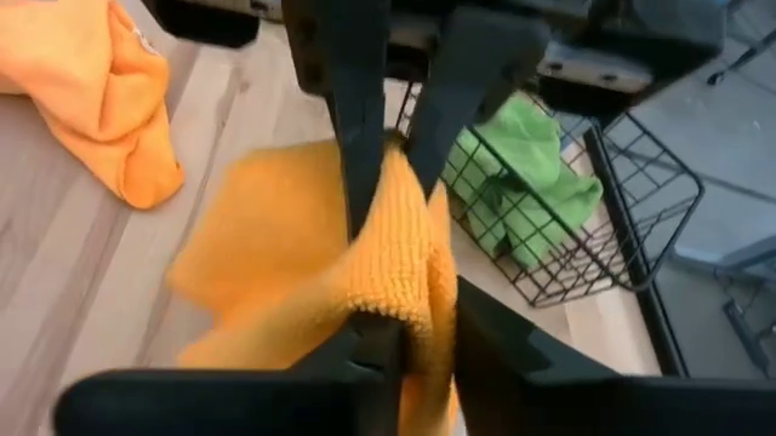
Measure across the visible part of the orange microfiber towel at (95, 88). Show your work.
True size: about 10.9 cm
Endpoints: (54, 134), (141, 38)
Size in the image = sqrt((141 - 54)^2 + (134 - 38)^2) = 130 px
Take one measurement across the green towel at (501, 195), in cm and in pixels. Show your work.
True size: about 11.7 cm
Endpoints: (468, 220), (559, 154)
Size in the image = sqrt((559 - 468)^2 + (220 - 154)^2) = 112 px
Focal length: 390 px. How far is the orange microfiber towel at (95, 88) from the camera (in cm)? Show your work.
Depth = focal length * true size / size in the image = 390 * 10.9 / 130 = 32.7 cm
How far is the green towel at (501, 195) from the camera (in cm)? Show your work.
Depth = focal length * true size / size in the image = 390 * 11.7 / 112 = 40.7 cm
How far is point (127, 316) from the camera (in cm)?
27.5
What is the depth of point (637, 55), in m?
0.129
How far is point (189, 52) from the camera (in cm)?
41.5
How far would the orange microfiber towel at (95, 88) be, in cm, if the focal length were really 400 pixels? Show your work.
Depth = focal length * true size / size in the image = 400 * 10.9 / 130 = 33.5 cm
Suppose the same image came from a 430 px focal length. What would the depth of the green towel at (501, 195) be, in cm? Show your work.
Depth = focal length * true size / size in the image = 430 * 11.7 / 112 = 44.9 cm
